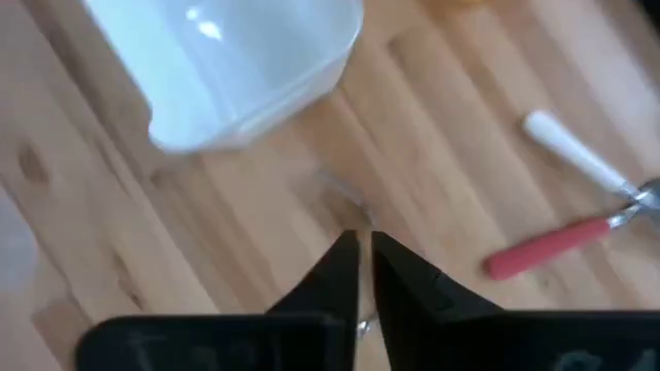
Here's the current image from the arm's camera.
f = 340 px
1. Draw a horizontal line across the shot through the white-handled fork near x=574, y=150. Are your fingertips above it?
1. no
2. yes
1
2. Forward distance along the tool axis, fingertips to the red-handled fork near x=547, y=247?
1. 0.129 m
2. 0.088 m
1
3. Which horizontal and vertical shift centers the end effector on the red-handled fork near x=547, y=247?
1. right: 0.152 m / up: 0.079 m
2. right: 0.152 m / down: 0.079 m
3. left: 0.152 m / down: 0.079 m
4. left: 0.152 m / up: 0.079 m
2
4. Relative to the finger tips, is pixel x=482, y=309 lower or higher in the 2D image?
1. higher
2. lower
2
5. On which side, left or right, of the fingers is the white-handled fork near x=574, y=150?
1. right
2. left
1
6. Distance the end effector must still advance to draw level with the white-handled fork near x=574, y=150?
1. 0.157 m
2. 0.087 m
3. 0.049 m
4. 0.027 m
1
